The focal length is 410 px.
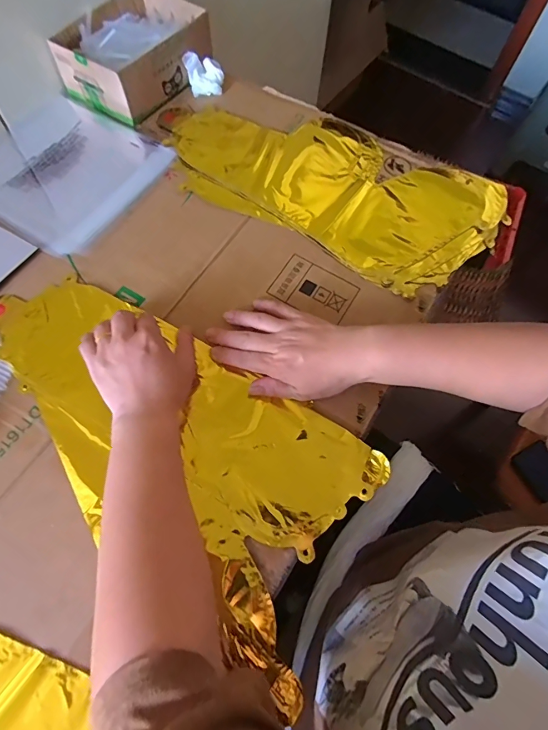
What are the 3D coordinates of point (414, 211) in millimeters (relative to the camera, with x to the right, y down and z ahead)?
(183, -199, 537)

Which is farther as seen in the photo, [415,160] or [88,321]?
[415,160]

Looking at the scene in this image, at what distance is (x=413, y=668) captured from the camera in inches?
9.58

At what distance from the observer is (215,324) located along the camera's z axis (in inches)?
17.78

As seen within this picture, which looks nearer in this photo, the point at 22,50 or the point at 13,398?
the point at 13,398

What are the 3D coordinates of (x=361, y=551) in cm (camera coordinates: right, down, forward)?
(11.1, 23.5, 52.2)

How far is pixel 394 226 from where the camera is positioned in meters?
0.525

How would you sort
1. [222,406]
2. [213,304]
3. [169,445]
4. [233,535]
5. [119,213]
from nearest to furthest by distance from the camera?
[169,445] → [233,535] → [222,406] → [213,304] → [119,213]

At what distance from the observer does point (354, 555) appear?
1.716ft

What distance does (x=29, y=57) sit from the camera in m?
0.563

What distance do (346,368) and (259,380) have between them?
0.088 metres

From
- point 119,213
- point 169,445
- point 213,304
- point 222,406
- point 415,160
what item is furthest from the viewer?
point 415,160

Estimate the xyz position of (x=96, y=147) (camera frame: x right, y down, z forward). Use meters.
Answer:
(-0.239, -0.293, 0.556)

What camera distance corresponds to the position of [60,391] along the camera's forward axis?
41.3cm

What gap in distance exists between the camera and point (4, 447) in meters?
0.390

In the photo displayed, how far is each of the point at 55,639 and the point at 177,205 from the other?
46.1 centimetres

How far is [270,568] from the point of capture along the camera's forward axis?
1.196ft

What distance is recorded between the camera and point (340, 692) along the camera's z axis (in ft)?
0.981

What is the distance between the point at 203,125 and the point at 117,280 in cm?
27.1

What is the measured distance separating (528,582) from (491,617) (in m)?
0.031

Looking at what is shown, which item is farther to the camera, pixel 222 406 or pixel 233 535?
pixel 222 406

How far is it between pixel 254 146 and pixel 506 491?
2.386 ft

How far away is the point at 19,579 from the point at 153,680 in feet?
0.668
